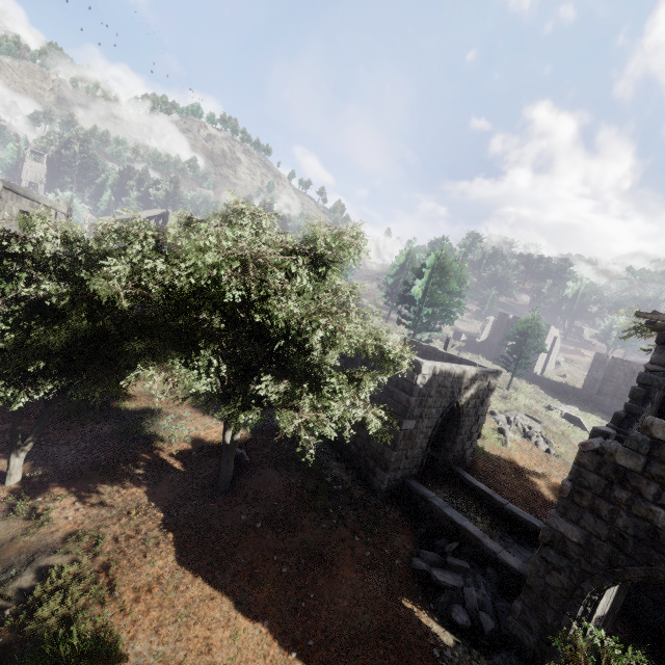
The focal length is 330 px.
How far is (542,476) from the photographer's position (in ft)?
57.1

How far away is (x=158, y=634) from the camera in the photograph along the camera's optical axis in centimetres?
629

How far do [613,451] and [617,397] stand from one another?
35742mm

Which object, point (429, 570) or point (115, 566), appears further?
point (429, 570)

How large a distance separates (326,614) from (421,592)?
3.17 metres

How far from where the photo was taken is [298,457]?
12203 millimetres

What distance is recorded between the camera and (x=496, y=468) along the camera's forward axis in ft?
54.9

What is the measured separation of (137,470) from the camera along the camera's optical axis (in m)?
10.5

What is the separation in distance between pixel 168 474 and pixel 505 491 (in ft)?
45.4

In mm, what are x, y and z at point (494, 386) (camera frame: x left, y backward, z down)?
(-7213, -14844, 2389)

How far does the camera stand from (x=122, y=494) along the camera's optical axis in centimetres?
948

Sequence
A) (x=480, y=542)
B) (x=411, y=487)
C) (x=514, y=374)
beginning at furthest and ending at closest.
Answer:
(x=514, y=374), (x=411, y=487), (x=480, y=542)

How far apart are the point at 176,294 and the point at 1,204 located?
46.9ft

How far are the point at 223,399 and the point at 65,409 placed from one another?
896 centimetres

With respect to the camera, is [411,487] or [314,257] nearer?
[314,257]

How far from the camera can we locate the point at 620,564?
22.7 ft

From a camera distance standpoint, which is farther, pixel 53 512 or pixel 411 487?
pixel 411 487

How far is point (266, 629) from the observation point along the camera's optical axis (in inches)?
271

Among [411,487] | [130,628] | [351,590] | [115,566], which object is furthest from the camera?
[411,487]

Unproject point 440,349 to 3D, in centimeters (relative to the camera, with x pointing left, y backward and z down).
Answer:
(-558, -1725, 89)

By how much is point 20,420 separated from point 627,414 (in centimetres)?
1700

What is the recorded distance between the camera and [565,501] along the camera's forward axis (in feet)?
25.5

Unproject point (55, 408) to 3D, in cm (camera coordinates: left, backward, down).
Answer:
(1182, -1419, 326)
